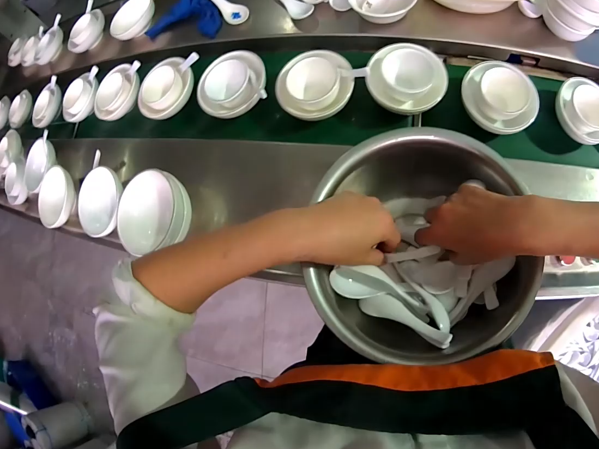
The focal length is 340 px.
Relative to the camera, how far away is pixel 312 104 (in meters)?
0.458

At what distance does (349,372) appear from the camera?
26.5cm

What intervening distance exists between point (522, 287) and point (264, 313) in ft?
3.937

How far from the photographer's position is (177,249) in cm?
28.8

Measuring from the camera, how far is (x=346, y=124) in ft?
1.757

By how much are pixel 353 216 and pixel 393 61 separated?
293 mm

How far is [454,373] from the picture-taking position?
239 millimetres

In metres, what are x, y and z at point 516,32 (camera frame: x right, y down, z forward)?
(0.351, -0.323, 0.407)

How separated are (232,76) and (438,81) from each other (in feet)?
1.104

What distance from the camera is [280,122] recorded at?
55.0 centimetres

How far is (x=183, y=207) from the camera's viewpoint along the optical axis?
17.28 inches

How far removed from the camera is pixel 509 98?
40.0cm

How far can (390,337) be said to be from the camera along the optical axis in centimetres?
35.5

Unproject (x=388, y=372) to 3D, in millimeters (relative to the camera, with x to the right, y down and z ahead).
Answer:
(69, 129, 261)

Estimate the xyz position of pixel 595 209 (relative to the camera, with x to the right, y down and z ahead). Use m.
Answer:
(0.236, -0.005, 0.194)

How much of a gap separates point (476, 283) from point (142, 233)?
0.438 m

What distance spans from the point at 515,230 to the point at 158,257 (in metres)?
0.309
